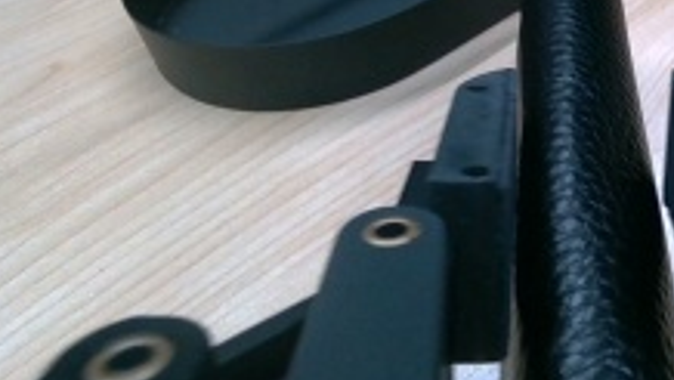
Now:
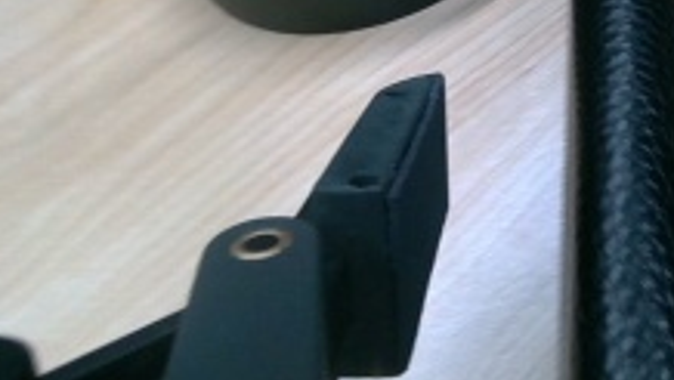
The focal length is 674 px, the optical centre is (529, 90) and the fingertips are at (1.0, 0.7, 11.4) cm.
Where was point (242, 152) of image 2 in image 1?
[184, 217]
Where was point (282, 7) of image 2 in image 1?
[240, 82]
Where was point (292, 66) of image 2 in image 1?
[242, 139]
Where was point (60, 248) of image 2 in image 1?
out of view
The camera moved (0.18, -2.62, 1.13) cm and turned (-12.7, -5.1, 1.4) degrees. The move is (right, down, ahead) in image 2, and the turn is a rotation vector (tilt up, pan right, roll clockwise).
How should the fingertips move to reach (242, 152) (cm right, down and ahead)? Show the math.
In image 1: (184, 217)
Lens distortion: small
Without the rotation = (184, 217) rotated by (12.7, 5.1, -1.4) degrees = (263, 71)
Disparity in y = 71 - 152 = -81 px
Pixels from centre = 71 - 90 = -19 px
Depth = (focal length · move down - pixels from centre · move ahead) / disparity = (674 · (-2.62) - (-19) · 1.13) / (-81) = (-1765.88 - (-21.47)) / (-81) = -1744.41 / (-81) = 21.5 cm
Right of the camera = (x - centre x) · depth / focal length = (242 - 529) · 21.5 / 674 = -9.2 cm
Down from the camera = (y - centre y) · depth / focal length = (152 - 90) · 21.5 / 674 = 2.0 cm
Offset = (right, down, depth) - fingertips = (-9.2, 2.0, 21.5) - (1.0, 0.7, 11.4) = (-10.2, 1.3, 10.1) cm
Between the fingers? no
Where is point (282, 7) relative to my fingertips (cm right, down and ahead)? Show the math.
In image 1: (240, 82)
Lens distortion: small
Without the rotation = (240, 82) rotated by (12.7, 5.1, -1.4) degrees = (300, -61)
Disparity in y = -61 - 7 = -68 px
Pixels from centre = -61 - 90 = -151 px
Depth = (focal length · move down - pixels from centre · move ahead) / disparity = (674 · (-2.62) - (-151) · 1.13) / (-68) = (-1765.88 - (-170.63)) / (-68) = -1595.25 / (-68) = 23.5 cm
Right of the camera = (x - centre x) · depth / focal length = (282 - 529) · 23.5 / 674 = -8.6 cm
Down from the camera = (y - centre y) · depth / focal length = (7 - 90) · 23.5 / 674 = -2.9 cm
Offset = (right, down, depth) - fingertips = (-8.6, -2.9, 23.5) - (1.0, 0.7, 11.4) = (-9.6, -3.6, 12.1) cm
Between the fingers? no
